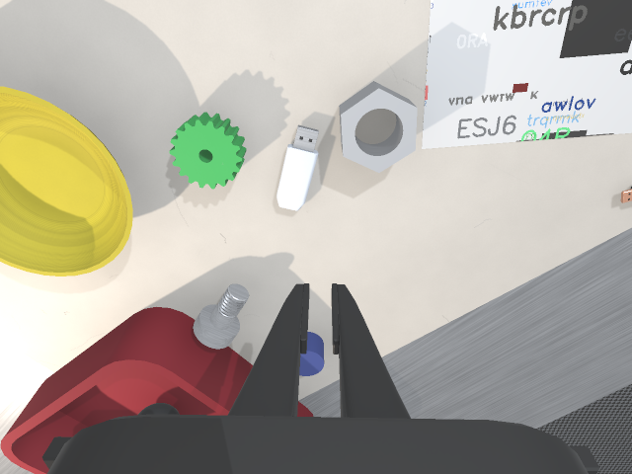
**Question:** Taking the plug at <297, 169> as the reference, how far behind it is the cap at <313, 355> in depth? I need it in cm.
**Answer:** 6.2 cm

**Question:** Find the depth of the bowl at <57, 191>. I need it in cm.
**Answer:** 23.9 cm

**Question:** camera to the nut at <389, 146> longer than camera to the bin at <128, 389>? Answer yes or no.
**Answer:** No

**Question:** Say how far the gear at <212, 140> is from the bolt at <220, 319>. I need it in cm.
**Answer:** 12.3 cm

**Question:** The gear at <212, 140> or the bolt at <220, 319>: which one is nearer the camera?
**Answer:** The gear

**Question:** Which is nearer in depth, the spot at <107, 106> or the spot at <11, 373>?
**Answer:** The spot at <107, 106>

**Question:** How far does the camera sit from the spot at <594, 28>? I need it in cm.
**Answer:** 19.6 cm

